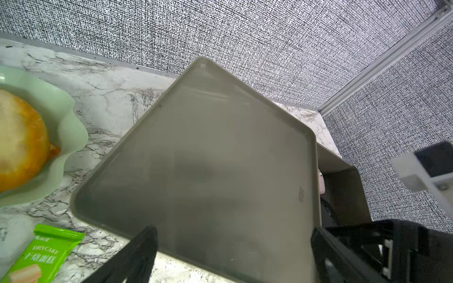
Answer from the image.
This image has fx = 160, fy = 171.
How far is the green snack packet seen at (x=46, y=252) laterally from where the fingertips are in centimetres?
23.3 to the left
How far ahead of the fingertips, along the approach axis, is the green snack packet seen at (x=46, y=252) in centimetres? Digits only.
5.8
Give the up/down error between the gripper's forward axis and the green snack packet seen at (x=46, y=252), measured in the wrist camera view. Give it in centimetres.
12.0 down
